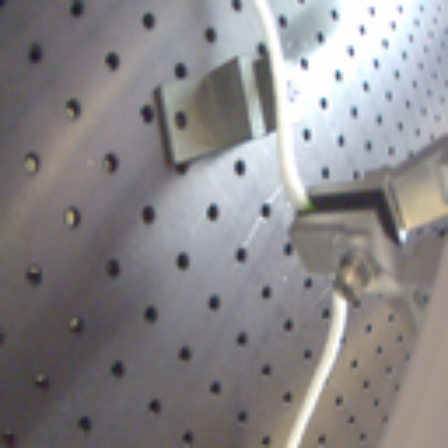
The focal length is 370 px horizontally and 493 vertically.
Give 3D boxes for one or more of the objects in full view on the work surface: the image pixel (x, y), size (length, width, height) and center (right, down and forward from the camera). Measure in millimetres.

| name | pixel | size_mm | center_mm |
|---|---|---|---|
| metal bracket | [229, 106] | [50, 29, 29] | [-1, -40, 168] |

